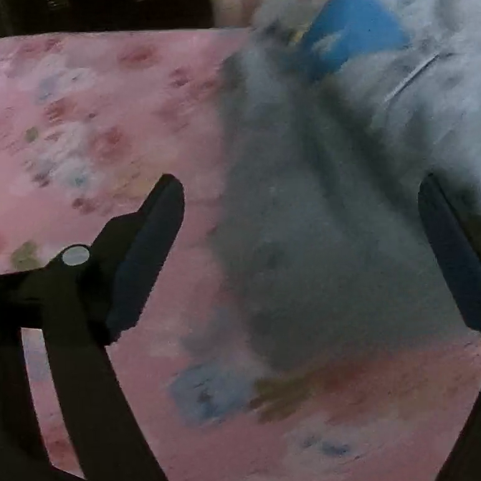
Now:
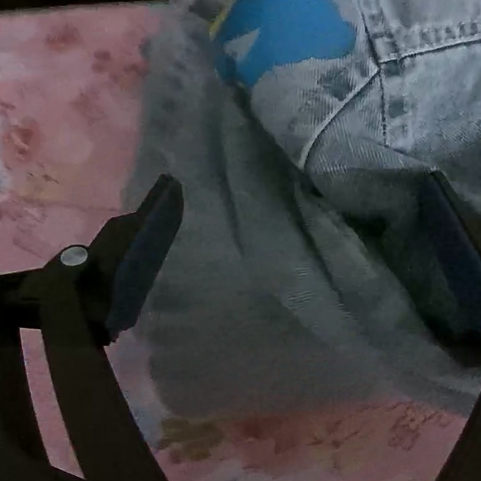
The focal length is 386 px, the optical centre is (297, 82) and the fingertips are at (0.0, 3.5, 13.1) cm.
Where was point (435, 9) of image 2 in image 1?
[466, 27]
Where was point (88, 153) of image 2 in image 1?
[175, 154]
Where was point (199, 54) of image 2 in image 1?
[278, 67]
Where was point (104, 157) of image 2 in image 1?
[192, 157]
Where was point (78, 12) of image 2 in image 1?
[151, 35]
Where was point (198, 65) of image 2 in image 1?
[278, 76]
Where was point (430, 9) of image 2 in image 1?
[463, 27]
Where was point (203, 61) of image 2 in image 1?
[283, 73]
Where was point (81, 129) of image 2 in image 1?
[167, 134]
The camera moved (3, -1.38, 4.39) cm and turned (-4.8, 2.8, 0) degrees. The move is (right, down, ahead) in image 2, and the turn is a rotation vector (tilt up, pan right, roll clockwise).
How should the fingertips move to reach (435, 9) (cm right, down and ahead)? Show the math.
Match in image 1: (466, 27)
Lens distortion: too large to triangulate
Estimated depth ~ 13.6 cm
Right of the camera ~ 5.1 cm
Down from the camera ~ -2.7 cm
From the fingertips = (right, down, depth) - fingertips = (5.1, -2.7, 13.6) - (0.0, 3.5, 13.1) = (5.1, -6.2, 0.5) cm
Between the fingers? no
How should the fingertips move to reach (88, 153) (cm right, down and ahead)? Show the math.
Match in image 1: (175, 154)
Lens distortion: too large to triangulate
Estimated depth ~ 20.0 cm
Right of the camera ~ -12.3 cm
Down from the camera ~ 4.2 cm
From the fingertips = (right, down, depth) - fingertips = (-12.3, 4.2, 20.0) - (0.0, 3.5, 13.1) = (-12.3, 0.7, 6.9) cm
Between the fingers? no
